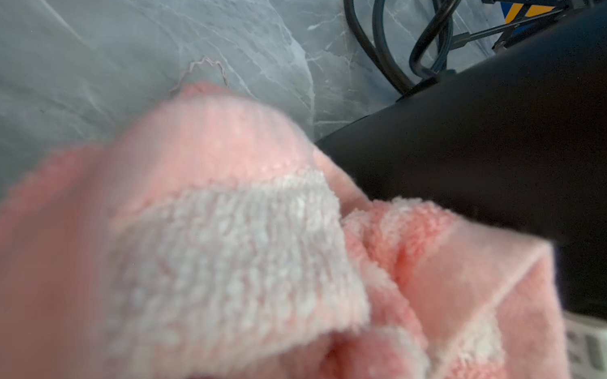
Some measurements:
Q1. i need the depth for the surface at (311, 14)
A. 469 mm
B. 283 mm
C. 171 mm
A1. C

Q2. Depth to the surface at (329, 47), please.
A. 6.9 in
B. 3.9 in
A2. A

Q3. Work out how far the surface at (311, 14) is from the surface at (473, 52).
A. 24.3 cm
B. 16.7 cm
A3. A

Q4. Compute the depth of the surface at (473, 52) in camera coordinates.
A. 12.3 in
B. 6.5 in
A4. A

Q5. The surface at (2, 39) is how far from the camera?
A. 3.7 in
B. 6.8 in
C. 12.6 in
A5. A

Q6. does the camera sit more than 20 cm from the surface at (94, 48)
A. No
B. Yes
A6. A

